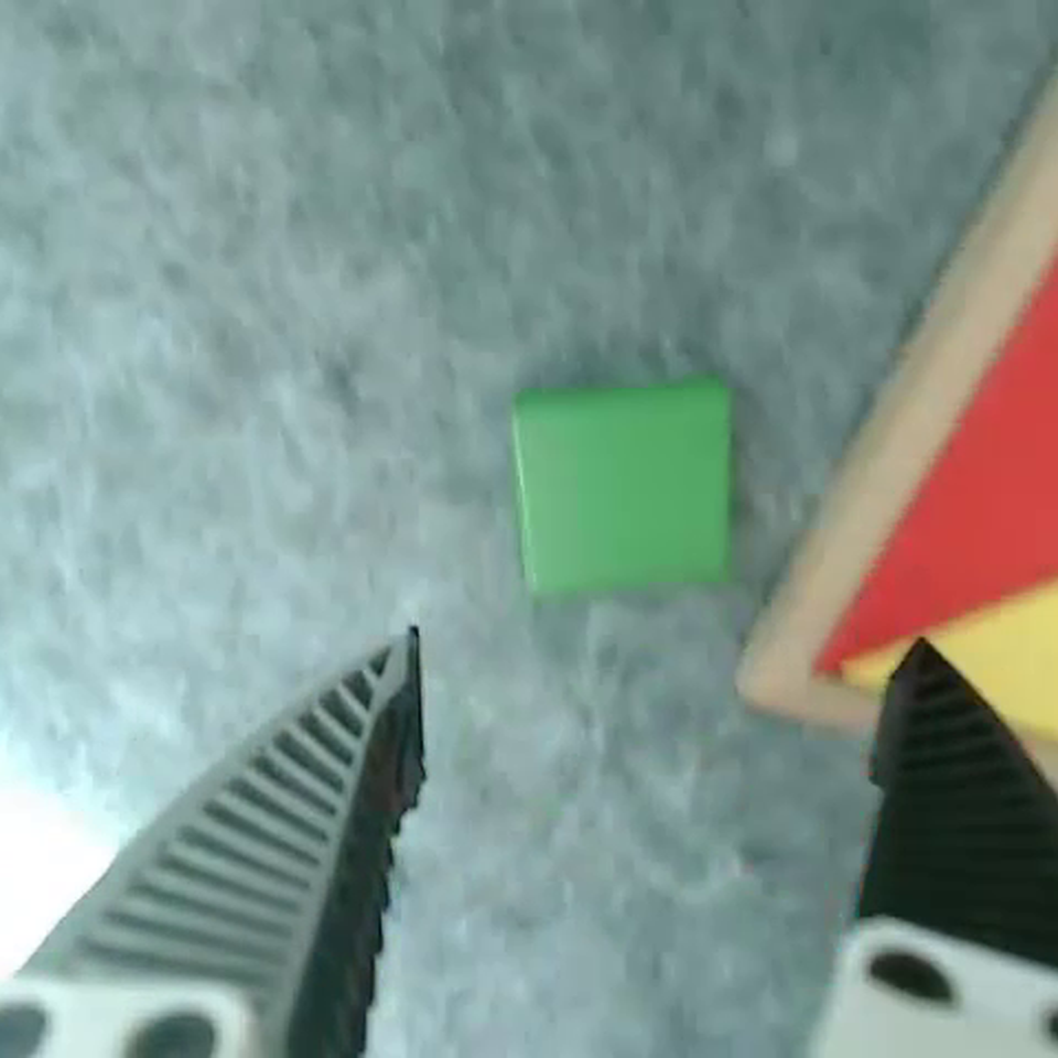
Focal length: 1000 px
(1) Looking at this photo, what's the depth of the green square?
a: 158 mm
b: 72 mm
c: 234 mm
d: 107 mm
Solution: a
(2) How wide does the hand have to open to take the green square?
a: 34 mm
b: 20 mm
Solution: a
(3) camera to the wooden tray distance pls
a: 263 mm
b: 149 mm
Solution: b
